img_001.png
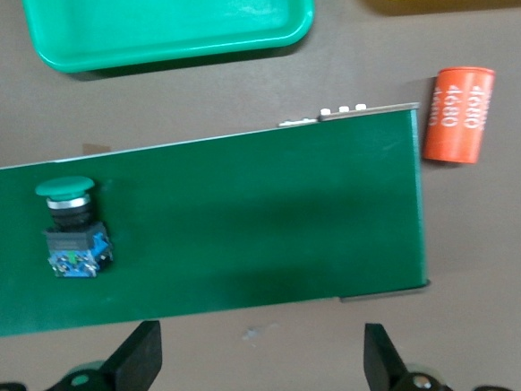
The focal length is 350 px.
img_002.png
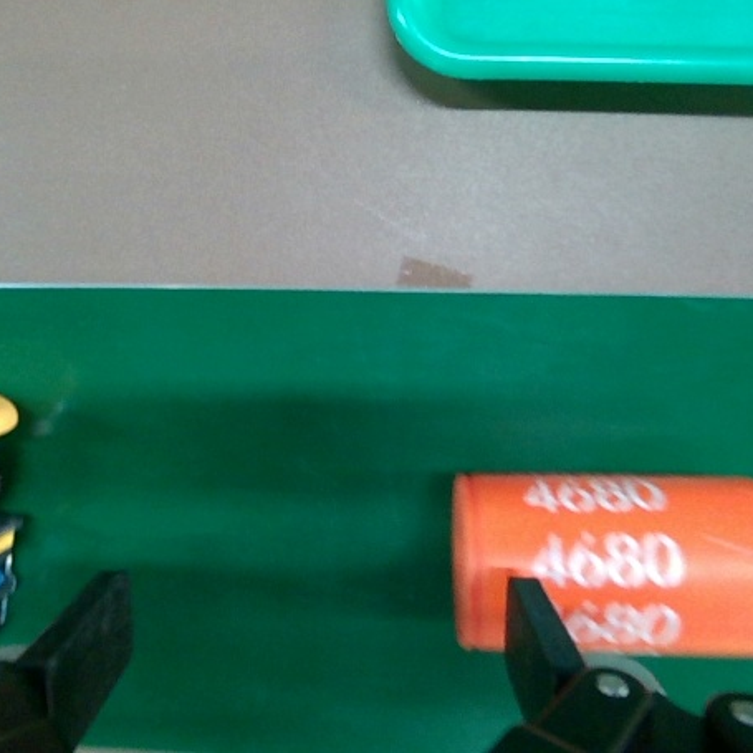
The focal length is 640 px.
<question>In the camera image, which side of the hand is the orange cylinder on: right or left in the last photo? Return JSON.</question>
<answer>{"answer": "right"}</answer>
